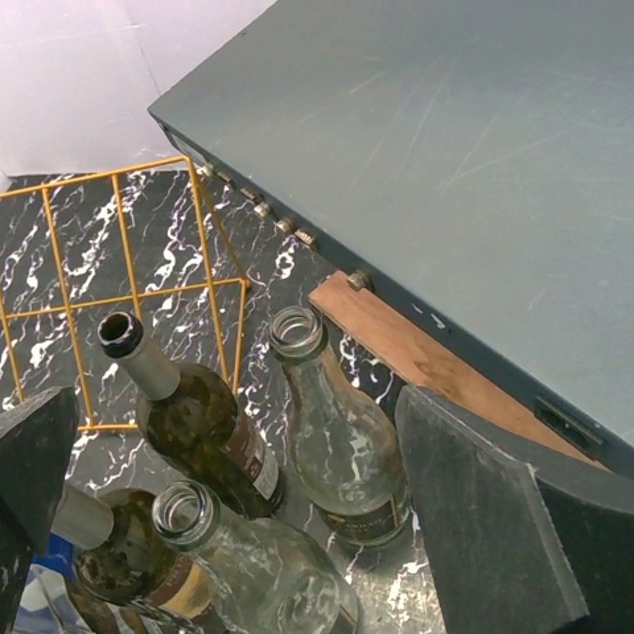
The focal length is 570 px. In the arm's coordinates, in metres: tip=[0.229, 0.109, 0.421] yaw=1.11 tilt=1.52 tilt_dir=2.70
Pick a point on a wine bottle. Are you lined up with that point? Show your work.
Wine bottle: pixel (281, 593)
Going straight down, the gripper lands at: (321, 528)
Gap right in the picture ≈ -0.047 m
Gap up in the picture ≈ 0.000 m
Picture right, in the arm's axes = (cos(yaw), sin(yaw)) = (cos(1.11), sin(1.11)) = (0.445, 0.896)
Picture up, in the arm's axes = (-sin(yaw), cos(yaw)) = (-0.896, 0.445)
Move = gap right · picture right + gap up · picture up = -0.047 · (0.445, 0.896) + 0.000 · (-0.896, 0.445) = (-0.021, -0.042) m
Goal = tip + move = (0.229, 0.109) + (-0.021, -0.042) = (0.208, 0.067) m
Length of the move = √((-0.021)² + (-0.042)²) = 0.047 m
Lined up (within 0.02 m)? 0.047 ≥ 0.02, so no
